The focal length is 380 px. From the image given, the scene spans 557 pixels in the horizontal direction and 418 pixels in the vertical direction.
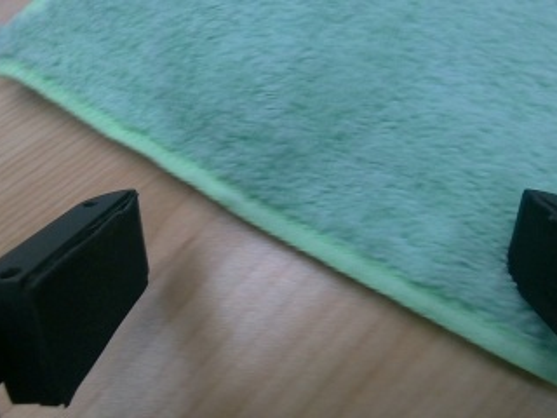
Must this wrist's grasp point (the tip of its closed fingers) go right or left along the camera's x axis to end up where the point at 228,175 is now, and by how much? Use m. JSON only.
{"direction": "left", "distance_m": 0.032}

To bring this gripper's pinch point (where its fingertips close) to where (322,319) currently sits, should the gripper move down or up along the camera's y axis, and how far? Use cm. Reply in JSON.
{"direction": "down", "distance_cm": 2.2}

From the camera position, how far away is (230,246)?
10.7 centimetres

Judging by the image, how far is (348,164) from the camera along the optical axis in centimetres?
11.1

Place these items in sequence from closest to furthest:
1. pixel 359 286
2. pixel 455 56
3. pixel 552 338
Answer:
pixel 552 338
pixel 359 286
pixel 455 56

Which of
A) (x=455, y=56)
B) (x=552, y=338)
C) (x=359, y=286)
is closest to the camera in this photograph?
(x=552, y=338)

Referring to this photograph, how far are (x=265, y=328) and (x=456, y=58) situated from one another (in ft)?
0.342

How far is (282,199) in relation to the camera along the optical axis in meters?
0.109

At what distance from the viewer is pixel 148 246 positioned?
11.1cm

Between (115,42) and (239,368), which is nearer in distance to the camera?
(239,368)

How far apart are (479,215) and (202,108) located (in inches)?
3.42

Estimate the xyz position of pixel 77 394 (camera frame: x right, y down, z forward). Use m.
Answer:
(-0.051, 0.047, 0.098)

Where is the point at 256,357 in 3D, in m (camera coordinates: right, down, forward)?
(-0.005, 0.038, 0.095)

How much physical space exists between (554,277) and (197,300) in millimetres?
83

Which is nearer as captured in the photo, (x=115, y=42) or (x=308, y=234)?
(x=308, y=234)

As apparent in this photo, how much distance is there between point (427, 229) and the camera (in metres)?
0.097

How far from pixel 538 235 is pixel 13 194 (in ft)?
0.481

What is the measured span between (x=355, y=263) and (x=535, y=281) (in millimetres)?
41

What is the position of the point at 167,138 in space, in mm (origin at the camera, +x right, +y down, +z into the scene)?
(-35, -22, 121)

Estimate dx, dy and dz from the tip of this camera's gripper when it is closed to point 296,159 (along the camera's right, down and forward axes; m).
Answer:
(-0.012, -0.021, 0.001)

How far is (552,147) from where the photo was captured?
0.336 ft

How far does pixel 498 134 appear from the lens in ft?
0.354

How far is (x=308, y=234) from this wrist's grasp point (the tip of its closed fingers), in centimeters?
1.1

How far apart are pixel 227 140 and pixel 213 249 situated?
0.034 m

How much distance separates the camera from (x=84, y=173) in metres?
0.123

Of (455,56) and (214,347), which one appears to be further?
(455,56)

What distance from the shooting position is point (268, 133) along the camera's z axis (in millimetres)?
116
